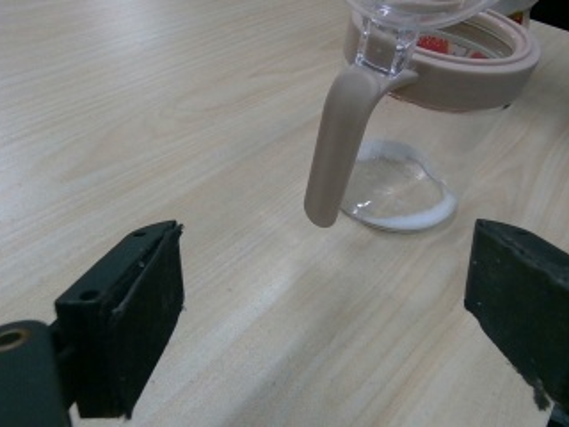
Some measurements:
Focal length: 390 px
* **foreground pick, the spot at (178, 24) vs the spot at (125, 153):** the spot at (125, 153)
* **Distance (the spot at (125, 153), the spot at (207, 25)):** 7.8 inches
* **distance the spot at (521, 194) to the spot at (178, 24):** 12.8 inches
